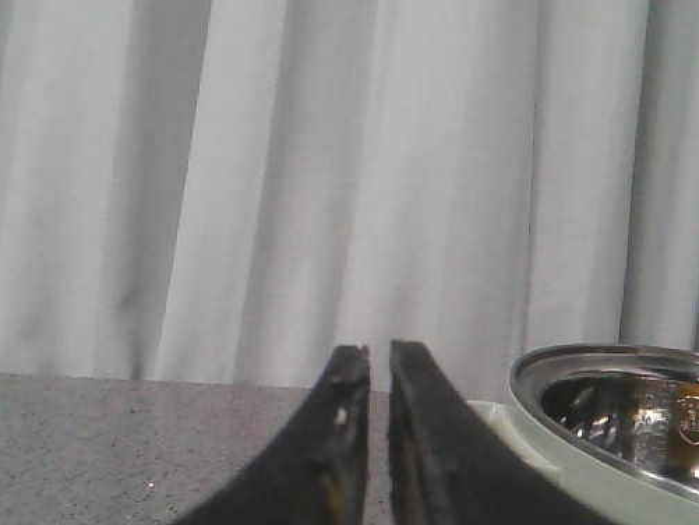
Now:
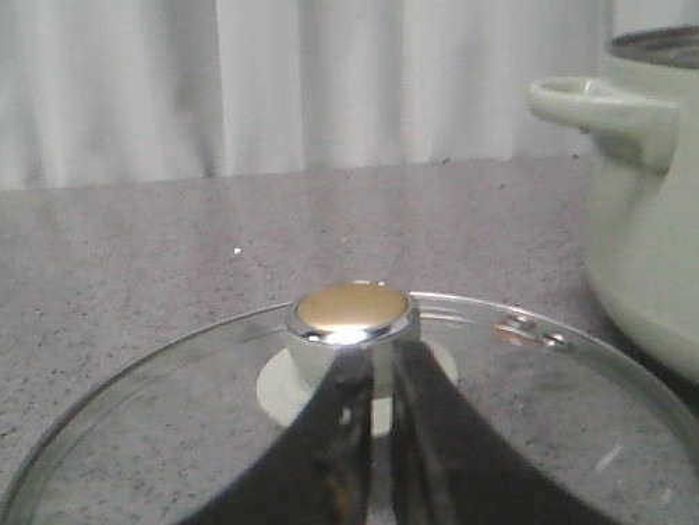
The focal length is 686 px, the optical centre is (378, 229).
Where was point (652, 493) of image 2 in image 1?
out of view
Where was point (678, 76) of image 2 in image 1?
[560, 442]
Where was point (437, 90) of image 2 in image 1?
[368, 325]
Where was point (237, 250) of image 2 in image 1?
[153, 481]
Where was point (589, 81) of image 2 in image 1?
[495, 407]
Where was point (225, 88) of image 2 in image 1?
[170, 298]
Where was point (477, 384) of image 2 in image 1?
out of view
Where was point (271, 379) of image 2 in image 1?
out of view
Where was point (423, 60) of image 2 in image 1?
[359, 297]
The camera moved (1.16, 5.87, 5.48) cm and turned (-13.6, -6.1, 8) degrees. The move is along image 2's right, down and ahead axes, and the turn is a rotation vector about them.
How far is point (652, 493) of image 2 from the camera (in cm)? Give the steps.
Match in image 1: out of view, so can't triangulate
Estimated depth ≈ 23.5 cm
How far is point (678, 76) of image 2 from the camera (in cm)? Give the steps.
Match in image 1: (560, 442)
Lens distortion: small
With the camera's turn undone = (560, 442) rotated by (13.6, 6.1, -8) degrees = (649, 246)
Shift in y = 246 - 76 = 170 px
Pixels from centre = 246 - 229 = 17 px
Depth = (focal length * move down - pixels from centre * move ahead) / shift = (686 * 5.87 - 17 * 5.48) / 170 = (4026.82 - 93.16) / 170 = 3933.66 / 170 = 23.1 cm
